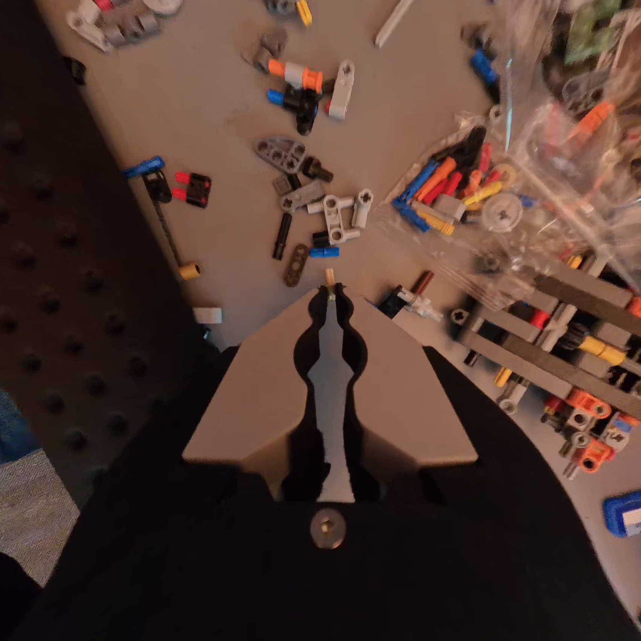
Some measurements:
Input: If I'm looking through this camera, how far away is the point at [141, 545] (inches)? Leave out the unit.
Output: 1.9
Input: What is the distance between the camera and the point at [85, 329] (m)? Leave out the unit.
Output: 0.146
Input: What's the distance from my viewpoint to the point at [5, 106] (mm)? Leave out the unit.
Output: 132
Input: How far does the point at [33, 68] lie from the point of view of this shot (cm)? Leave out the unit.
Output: 13.4
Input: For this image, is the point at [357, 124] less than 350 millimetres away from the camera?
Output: Yep.
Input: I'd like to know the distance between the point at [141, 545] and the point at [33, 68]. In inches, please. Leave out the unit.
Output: 7.5
